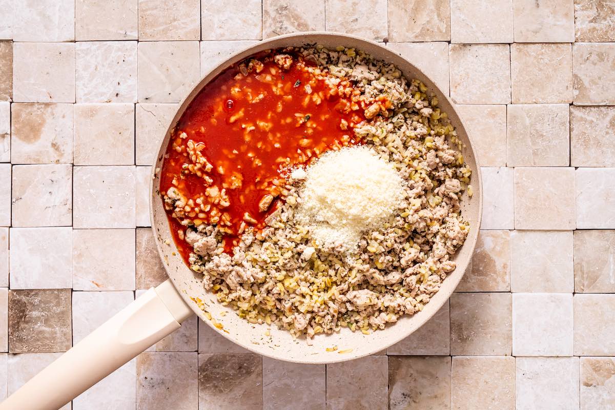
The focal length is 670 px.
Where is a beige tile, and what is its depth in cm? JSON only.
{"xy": [39, 320], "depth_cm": 57.8}
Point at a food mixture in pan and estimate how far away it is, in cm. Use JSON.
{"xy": [317, 190], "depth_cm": 51.6}
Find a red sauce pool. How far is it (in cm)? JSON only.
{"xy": [254, 136], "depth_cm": 52.5}
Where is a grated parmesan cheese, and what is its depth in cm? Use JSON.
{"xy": [348, 196], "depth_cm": 51.0}
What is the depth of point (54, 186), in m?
0.576
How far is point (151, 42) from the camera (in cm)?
57.2
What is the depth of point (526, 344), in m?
0.578
